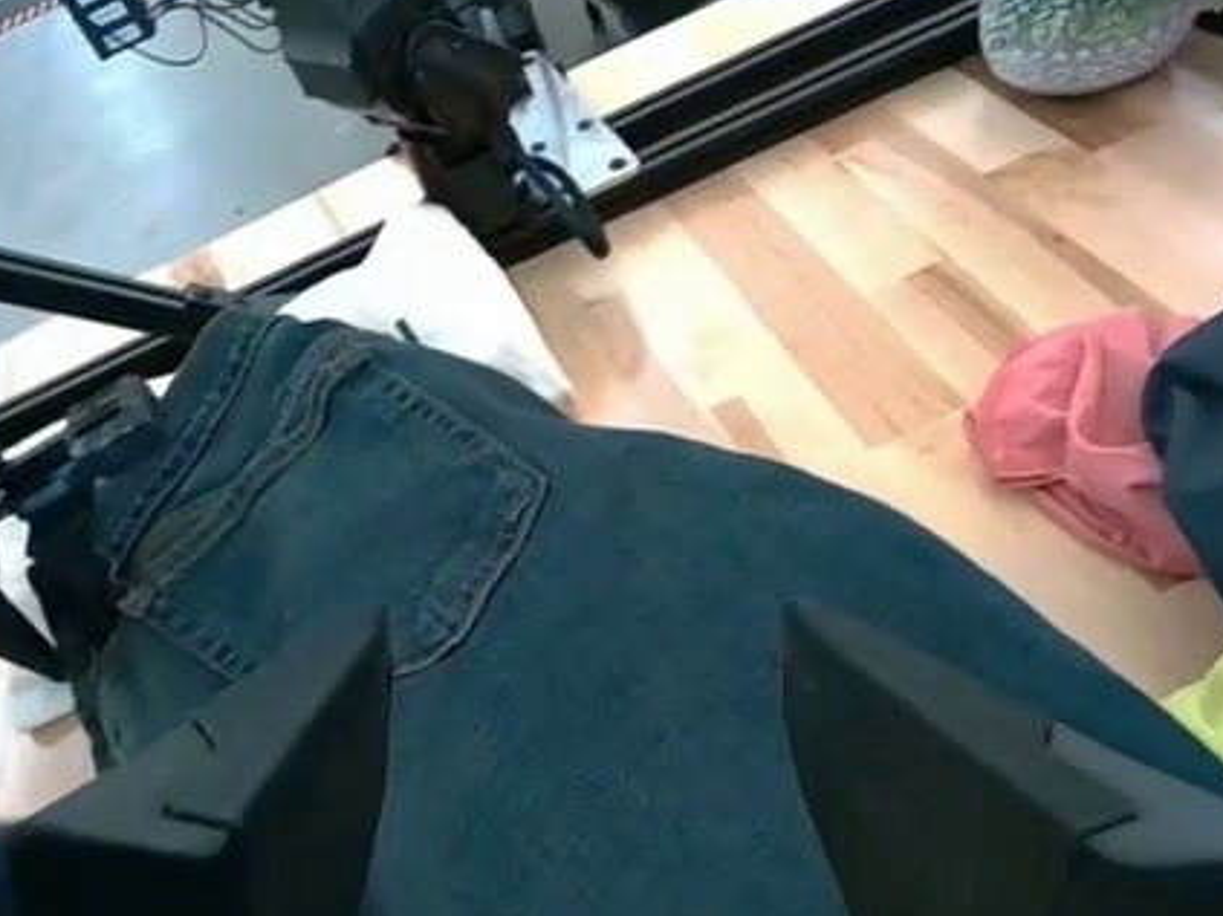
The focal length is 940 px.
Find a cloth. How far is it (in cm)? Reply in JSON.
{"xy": [1050, 423], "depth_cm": 31.5}
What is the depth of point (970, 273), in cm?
40.9
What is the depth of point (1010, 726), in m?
0.07
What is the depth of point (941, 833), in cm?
7.7
